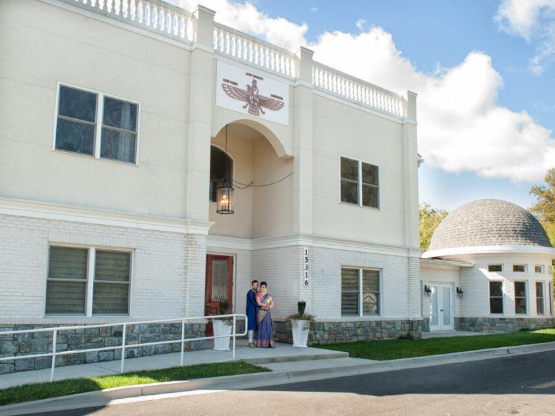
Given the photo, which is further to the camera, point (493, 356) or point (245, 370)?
point (493, 356)

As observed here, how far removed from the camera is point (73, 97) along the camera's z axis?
13.3 m

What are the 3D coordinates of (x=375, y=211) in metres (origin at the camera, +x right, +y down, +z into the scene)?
(3.28, 0.13, 19.57)

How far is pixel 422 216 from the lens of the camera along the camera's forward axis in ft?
231

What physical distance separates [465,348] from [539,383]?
535 cm

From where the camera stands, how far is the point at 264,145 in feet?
61.8

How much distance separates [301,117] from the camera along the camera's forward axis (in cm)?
1759

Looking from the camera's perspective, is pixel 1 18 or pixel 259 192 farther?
pixel 259 192

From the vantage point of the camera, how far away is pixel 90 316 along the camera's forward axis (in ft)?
42.3

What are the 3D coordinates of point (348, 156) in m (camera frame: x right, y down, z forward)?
(2.30, -1.68, 18.96)

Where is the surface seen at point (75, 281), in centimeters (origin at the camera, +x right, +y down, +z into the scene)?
(-450, 163, 1285)

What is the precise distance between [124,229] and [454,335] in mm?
14119

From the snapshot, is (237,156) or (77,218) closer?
(77,218)

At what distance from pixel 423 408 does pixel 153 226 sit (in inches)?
309

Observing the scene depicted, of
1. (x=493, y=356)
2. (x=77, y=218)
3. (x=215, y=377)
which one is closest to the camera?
(x=215, y=377)

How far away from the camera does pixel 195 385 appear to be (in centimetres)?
1037

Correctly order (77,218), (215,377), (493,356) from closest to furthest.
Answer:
(215,377) → (77,218) → (493,356)

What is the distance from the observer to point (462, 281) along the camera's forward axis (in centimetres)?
2605

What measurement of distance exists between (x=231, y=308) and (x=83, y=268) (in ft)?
18.9

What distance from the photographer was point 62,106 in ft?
43.0

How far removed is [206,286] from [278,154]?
4514mm

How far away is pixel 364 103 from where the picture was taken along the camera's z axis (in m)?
19.9

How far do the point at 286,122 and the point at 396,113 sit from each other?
546 centimetres
